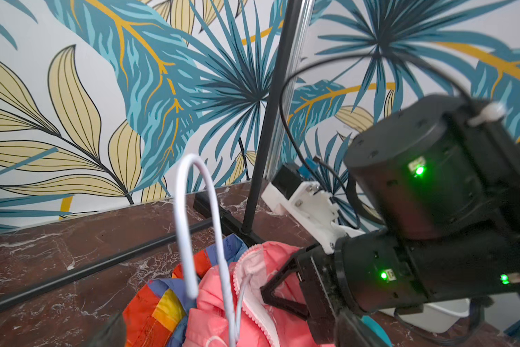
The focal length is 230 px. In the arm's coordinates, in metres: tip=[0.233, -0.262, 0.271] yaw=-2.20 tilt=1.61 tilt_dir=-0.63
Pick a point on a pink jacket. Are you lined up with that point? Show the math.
Pink jacket: at (258, 340)
Going straight down, the gripper lands: below the image
Offset right in the image ≈ 0.041 m
Offset up in the image ≈ 0.058 m
Image right, in the arm's axes = (cos(yaw), sin(yaw)) = (cos(-2.20), sin(-2.20)) = (-0.589, -0.808)
Image up, in the arm's axes = (-sin(yaw), cos(yaw)) = (0.808, -0.589)
Move = offset right * image right + offset up * image up = 0.041 * (-0.589, -0.808) + 0.058 * (0.808, -0.589) = (0.023, -0.067) m
New position = tip + move = (0.233, -0.262) + (0.023, -0.067) = (0.256, -0.329) m
Distance to move = sqrt(0.023^2 + (-0.067)^2) = 0.071 m
Lined up (within 0.02 m)? 0.071 >= 0.02, so no
